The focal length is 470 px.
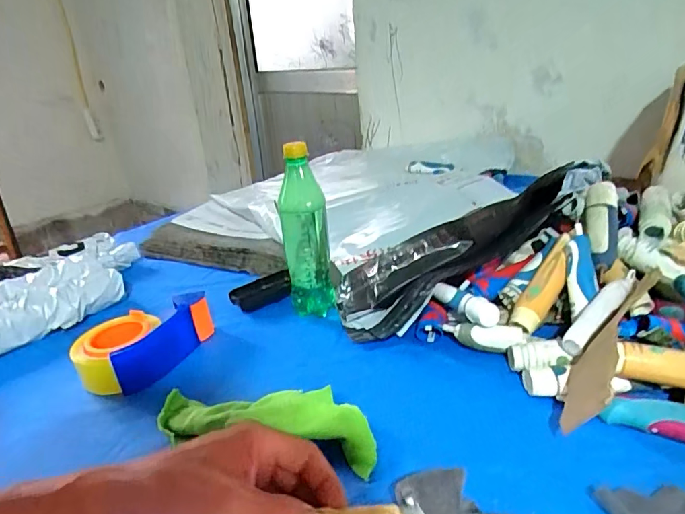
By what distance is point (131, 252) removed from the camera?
32.81 inches

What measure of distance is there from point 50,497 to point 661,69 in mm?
1236

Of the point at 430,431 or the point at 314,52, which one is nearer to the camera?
the point at 430,431

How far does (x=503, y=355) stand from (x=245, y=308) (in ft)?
1.166

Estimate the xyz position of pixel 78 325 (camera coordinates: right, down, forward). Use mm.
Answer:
(-377, 99, 674)

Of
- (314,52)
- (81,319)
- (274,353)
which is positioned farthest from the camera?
(314,52)

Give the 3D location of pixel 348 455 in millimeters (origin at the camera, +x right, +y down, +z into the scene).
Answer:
(6, 175, 417)

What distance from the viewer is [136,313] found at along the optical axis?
0.588 meters

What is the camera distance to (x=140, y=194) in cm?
254.4

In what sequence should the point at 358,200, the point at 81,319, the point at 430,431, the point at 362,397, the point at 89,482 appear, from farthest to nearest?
the point at 358,200
the point at 81,319
the point at 362,397
the point at 430,431
the point at 89,482

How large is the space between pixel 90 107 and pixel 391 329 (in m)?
2.373

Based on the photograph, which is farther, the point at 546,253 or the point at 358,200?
the point at 358,200

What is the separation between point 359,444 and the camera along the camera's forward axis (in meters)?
0.420

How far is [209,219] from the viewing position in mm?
996

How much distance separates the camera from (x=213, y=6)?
1.680 metres

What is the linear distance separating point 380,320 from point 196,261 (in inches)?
15.42

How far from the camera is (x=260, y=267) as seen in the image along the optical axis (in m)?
0.791

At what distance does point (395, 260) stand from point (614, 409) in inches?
11.91

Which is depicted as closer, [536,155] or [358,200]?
[358,200]

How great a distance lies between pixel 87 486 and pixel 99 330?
33.0 centimetres

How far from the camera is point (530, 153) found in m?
1.153

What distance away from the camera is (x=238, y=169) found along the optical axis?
2358 millimetres

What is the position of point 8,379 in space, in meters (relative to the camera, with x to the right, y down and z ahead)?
(-0.414, 0.151, 0.585)
